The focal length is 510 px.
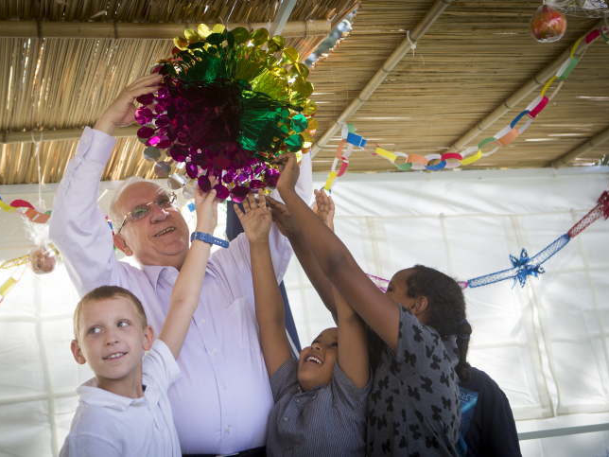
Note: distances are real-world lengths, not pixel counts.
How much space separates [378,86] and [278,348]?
2372 mm

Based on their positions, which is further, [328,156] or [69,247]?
[328,156]

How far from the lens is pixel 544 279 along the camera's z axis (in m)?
4.95

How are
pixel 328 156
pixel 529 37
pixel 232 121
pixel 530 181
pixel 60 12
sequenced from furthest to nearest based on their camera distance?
pixel 530 181
pixel 328 156
pixel 529 37
pixel 60 12
pixel 232 121

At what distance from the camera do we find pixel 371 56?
10.4ft

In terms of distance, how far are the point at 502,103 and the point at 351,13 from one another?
170 cm

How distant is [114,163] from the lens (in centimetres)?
369

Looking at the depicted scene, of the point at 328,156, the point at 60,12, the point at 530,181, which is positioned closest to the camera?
the point at 60,12

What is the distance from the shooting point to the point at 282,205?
5.76ft

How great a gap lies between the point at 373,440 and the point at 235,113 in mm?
949

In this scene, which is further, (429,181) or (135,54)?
(429,181)

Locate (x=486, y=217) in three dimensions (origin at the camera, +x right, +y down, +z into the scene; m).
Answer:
(1.75, -0.11, 4.91)

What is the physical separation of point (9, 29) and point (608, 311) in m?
5.44

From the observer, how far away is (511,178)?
16.6 feet

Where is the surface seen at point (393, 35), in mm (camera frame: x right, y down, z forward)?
(531, -1149, 3026)

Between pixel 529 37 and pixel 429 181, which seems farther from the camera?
pixel 429 181

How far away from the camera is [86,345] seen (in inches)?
50.5

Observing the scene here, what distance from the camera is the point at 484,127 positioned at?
4097 millimetres

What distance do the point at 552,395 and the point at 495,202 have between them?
1833 mm

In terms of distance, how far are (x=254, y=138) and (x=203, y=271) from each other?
17.8 inches

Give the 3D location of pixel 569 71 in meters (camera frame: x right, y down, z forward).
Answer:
(1.54, -0.91, 2.97)

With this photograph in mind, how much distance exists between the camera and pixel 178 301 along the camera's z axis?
1.50m

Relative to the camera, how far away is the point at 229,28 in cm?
258
